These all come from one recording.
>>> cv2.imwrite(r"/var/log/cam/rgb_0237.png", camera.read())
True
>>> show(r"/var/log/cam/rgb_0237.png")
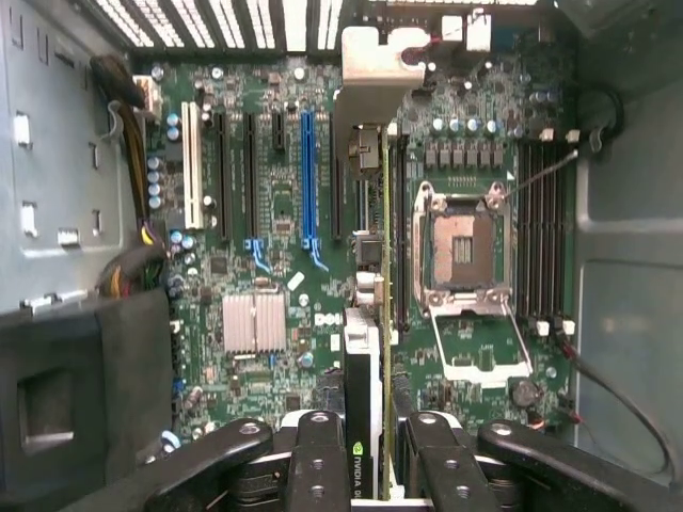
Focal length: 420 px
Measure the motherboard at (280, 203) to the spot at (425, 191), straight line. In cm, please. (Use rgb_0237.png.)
10.8 cm
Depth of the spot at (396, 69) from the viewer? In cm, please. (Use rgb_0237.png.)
11.2 cm
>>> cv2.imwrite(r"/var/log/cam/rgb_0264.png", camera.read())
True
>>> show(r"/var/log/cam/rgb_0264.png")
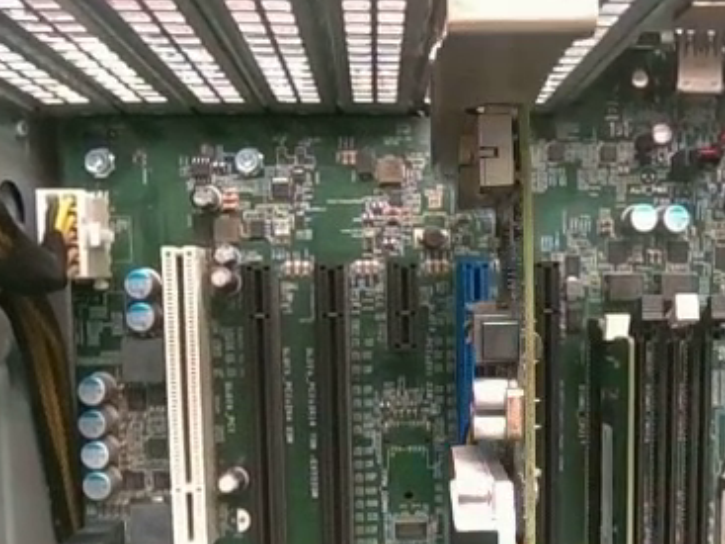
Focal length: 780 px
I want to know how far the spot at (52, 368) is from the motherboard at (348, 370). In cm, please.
8.0 cm
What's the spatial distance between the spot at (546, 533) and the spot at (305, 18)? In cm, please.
15.8 cm
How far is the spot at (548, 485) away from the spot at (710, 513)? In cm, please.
5.3 cm
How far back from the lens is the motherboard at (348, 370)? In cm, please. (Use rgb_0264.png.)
22.8 cm
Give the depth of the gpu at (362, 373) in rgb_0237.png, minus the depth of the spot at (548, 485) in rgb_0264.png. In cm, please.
-9.7 cm
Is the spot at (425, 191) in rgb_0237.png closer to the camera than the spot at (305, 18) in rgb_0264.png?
no
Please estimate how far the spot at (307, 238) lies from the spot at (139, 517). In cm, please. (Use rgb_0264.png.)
9.4 cm
